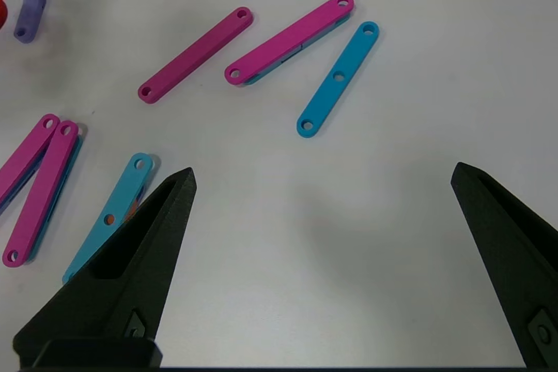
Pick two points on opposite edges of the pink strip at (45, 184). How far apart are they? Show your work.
Real size ~ 12.8 cm
Opposite edges: (11, 266), (72, 122)
Apparent size = sqrt((72 - 11)**2 + (266 - 122)**2) = 156 px
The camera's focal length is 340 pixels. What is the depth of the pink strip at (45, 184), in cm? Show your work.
Depth = focal length * real size / apparent size = 340 * 12.8 / 156 = 27.9 cm
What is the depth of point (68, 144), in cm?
28.8
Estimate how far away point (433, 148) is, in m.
0.261
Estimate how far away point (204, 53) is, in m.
0.300
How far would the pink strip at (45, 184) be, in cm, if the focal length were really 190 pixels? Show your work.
Depth = focal length * real size / apparent size = 190 * 12.8 / 156 = 15.6 cm
